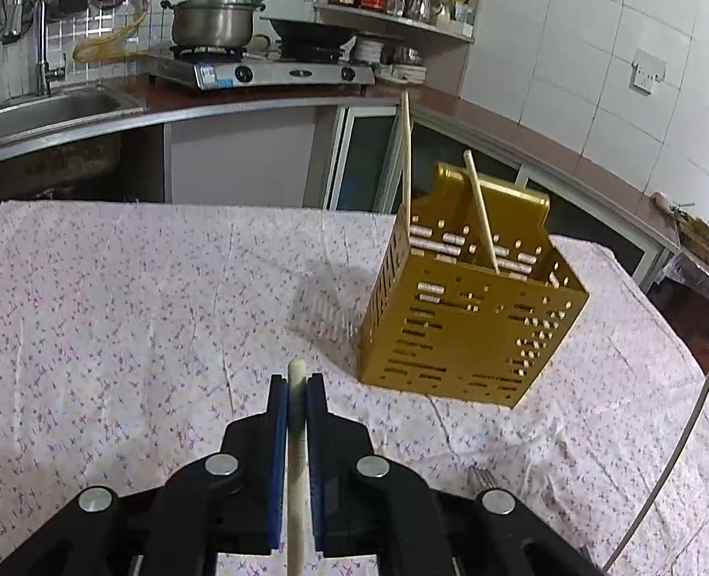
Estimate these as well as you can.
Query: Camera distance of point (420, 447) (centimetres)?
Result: About 29.0 centimetres.
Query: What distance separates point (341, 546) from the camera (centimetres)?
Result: About 6.6 centimetres.
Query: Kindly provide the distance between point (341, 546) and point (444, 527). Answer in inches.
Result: About 0.8 inches.
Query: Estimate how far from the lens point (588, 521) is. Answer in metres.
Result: About 0.258 metres.
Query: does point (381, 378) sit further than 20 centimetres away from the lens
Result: Yes.
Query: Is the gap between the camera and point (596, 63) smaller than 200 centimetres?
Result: Yes.
